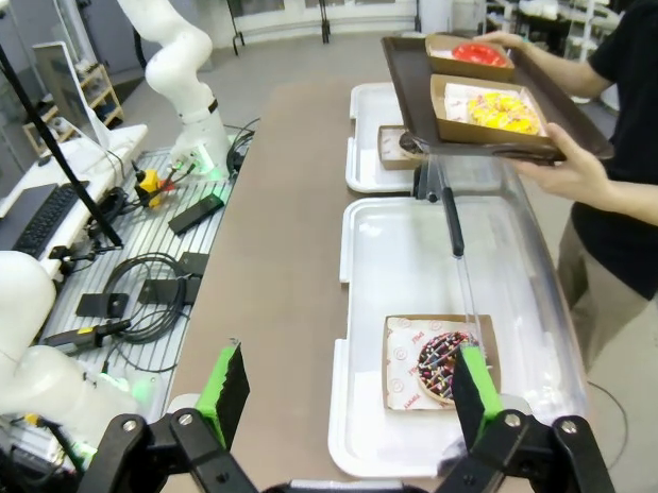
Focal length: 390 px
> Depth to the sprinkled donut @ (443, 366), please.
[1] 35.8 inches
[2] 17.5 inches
[2] 17.5 inches
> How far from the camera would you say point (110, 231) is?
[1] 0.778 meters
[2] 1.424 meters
[1] 0.778 meters
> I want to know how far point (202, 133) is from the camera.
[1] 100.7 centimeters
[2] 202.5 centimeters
[1] 100.7 centimeters
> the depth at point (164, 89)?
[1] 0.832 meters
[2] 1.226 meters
[1] 0.832 meters
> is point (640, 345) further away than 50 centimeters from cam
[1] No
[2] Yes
[2] Yes
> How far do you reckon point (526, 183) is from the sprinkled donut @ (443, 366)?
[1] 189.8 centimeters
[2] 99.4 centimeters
[1] 189.8 centimeters
